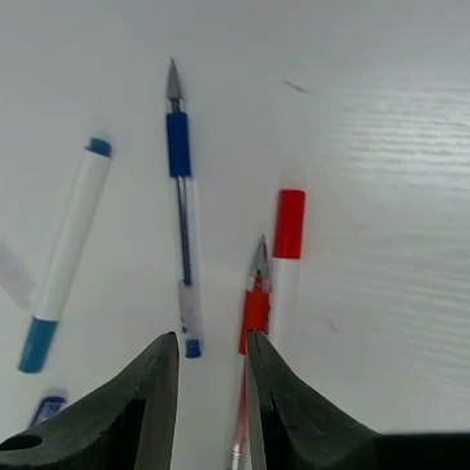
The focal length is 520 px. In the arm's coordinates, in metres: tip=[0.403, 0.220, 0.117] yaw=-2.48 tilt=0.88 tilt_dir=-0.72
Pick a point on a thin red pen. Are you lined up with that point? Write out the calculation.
Thin red pen: at (255, 310)
Going straight down, the gripper lands at: (260, 315)
Gap right in the image ≈ -0.002 m
Gap up in the image ≈ 0.002 m
Image right, in the arm's axes = (cos(yaw), sin(yaw)) = (cos(-2.48), sin(-2.48)) = (-0.789, -0.614)
Image up, in the arm's axes = (-sin(yaw), cos(yaw)) = (0.614, -0.789)
Move = gap right · image right + gap up · image up = -0.002 · (-0.789, -0.614) + 0.002 · (0.614, -0.789) = (0.003, 0.000) m
New position = tip + move = (0.403, 0.220) + (0.003, 0.000) = (0.406, 0.220) m
Distance to move = √(0.003² + 0.000²) = 0.003 m
Lined up (within 0.02 m)? 0.003 < 0.02, so yes
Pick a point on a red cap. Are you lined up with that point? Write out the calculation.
Red cap: at (288, 253)
Going straight down, the gripper lands at: (260, 315)
Gap right in the image ≈ 0.012 m
Gap up in the image ≈ 0.027 m
Image right, in the arm's axes = (cos(yaw), sin(yaw)) = (cos(-2.48), sin(-2.48)) = (-0.789, -0.614)
Image up, in the arm's axes = (-sin(yaw), cos(yaw)) = (0.614, -0.789)
Move = gap right · image right + gap up · image up = 0.012 · (-0.789, -0.614) + 0.027 · (0.614, -0.789) = (0.007, -0.029) m
New position = tip + move = (0.403, 0.220) + (0.007, -0.029) = (0.410, 0.191) m
Distance to move = √(0.007² + (-0.029)²) = 0.030 m
Lined up (within 0.02 m)? 0.030 ≥ 0.02, so no
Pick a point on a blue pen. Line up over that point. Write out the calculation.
Blue pen: at (184, 233)
Going straight down, the gripper lands at: (260, 315)
Gap right in the image ≈ -0.037 m
Gap up in the image ≈ 0.037 m
Image right, in the arm's axes = (cos(yaw), sin(yaw)) = (cos(-2.48), sin(-2.48)) = (-0.789, -0.614)
Image up, in the arm's axes = (-sin(yaw), cos(yaw)) = (0.614, -0.789)
Move = gap right · image right + gap up · image up = -0.037 · (-0.789, -0.614) + 0.037 · (0.614, -0.789) = (0.052, -0.006) m
New position = tip + move = (0.403, 0.220) + (0.052, -0.006) = (0.455, 0.214) m
Distance to move = √(0.052² + (-0.006)²) = 0.052 m
Lined up already (within 0.02 m)? 0.052 ≥ 0.02, so no
